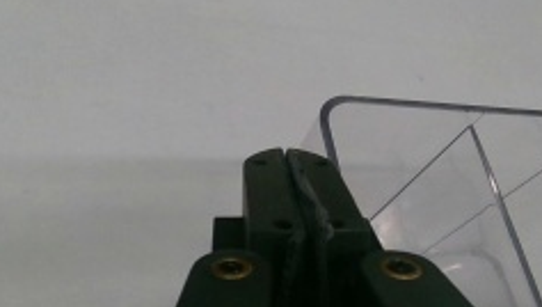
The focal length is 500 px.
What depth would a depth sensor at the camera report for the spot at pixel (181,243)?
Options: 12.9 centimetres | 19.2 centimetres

19.2 centimetres

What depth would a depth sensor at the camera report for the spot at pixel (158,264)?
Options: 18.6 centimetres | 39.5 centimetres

18.6 centimetres

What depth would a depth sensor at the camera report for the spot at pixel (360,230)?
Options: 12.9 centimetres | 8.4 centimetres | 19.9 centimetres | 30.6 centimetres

8.4 centimetres

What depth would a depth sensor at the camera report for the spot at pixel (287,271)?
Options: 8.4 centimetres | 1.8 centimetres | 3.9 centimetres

8.4 centimetres

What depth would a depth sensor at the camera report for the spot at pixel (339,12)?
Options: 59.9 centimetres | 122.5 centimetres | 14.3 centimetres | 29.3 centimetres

29.3 centimetres

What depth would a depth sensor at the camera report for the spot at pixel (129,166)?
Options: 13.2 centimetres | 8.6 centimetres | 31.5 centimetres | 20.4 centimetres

20.4 centimetres

